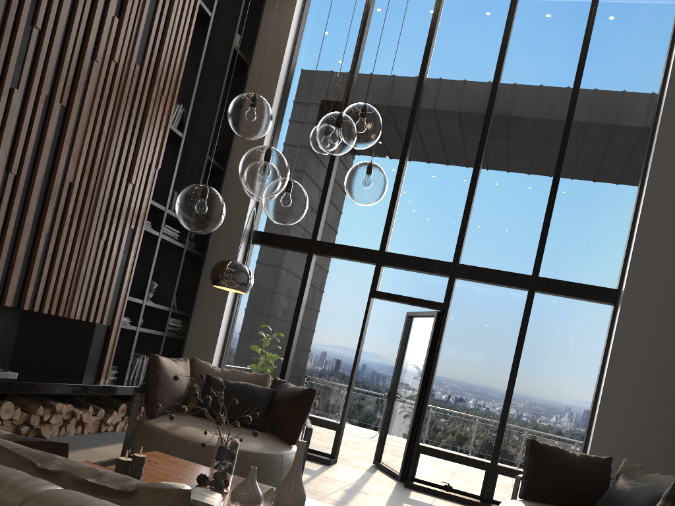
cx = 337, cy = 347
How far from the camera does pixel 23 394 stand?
5.16 m

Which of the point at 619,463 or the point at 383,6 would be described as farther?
the point at 383,6

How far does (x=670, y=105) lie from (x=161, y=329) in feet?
19.3

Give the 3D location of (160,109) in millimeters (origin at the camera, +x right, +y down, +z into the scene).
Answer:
(-1698, -2277, 5537)

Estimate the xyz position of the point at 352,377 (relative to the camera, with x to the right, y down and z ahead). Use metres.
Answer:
(0.17, 0.35, 6.63)

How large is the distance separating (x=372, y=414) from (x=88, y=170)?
7592 millimetres

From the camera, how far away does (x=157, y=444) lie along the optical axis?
4.23 metres

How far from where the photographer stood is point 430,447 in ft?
20.8

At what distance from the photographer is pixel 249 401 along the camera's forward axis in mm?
5044

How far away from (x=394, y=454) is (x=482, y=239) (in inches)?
105

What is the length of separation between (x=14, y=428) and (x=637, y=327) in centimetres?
567

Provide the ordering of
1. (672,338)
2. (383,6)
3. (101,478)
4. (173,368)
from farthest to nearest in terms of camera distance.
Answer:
(383,6)
(672,338)
(173,368)
(101,478)

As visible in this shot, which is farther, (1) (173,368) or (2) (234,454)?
(1) (173,368)

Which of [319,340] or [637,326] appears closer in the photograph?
[637,326]

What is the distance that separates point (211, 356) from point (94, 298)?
6.44 feet

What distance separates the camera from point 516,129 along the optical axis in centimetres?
647

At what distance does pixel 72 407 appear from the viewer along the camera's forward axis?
508cm

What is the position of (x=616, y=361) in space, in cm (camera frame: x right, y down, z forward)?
(276, 14, 572)

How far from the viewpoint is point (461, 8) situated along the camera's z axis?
22.2ft

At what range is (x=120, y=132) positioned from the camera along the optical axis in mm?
5109

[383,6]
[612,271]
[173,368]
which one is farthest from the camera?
[383,6]

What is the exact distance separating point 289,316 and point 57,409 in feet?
9.71

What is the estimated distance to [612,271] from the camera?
605cm
